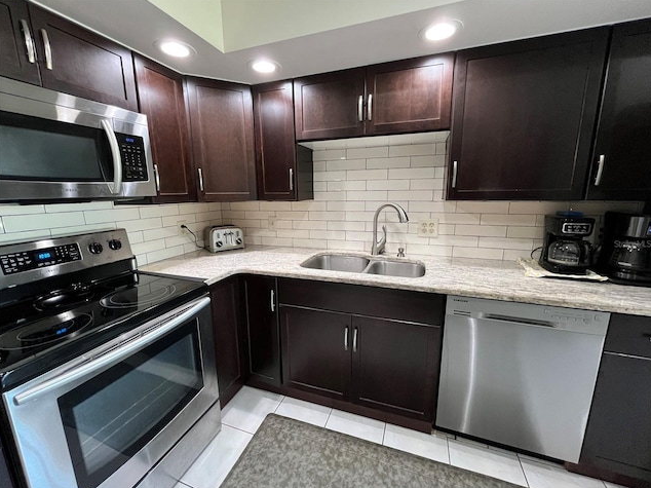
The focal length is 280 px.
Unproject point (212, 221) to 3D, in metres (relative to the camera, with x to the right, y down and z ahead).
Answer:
(-0.99, -0.20, 2.40)

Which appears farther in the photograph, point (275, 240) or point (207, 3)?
point (275, 240)

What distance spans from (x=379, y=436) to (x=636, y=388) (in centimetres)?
122

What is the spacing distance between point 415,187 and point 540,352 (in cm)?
119

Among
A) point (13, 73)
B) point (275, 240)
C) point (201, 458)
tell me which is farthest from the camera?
point (275, 240)

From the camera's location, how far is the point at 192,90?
1721 mm

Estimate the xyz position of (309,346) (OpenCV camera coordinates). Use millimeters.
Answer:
(-102, 650, 1751)

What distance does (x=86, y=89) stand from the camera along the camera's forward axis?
1.23 m

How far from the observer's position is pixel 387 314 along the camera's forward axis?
1.54m

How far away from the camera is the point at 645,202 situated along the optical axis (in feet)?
4.96

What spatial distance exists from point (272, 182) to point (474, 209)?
55.2 inches

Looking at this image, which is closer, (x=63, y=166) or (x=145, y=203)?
(x=63, y=166)

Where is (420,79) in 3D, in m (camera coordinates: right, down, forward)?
(0.52, -0.91, 1.53)

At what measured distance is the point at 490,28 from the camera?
50.2 inches

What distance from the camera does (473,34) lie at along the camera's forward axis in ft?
4.34

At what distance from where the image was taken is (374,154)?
2.03 metres

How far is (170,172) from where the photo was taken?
1.63 metres

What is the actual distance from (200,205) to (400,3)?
1.87m

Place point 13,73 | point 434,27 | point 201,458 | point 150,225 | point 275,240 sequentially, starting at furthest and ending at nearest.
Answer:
point 275,240 > point 150,225 > point 201,458 > point 434,27 > point 13,73

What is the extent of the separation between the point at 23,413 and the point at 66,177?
841 millimetres

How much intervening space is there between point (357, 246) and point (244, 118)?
1.23 meters

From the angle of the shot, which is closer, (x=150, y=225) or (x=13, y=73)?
(x=13, y=73)

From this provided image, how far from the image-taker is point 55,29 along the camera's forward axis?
111 cm
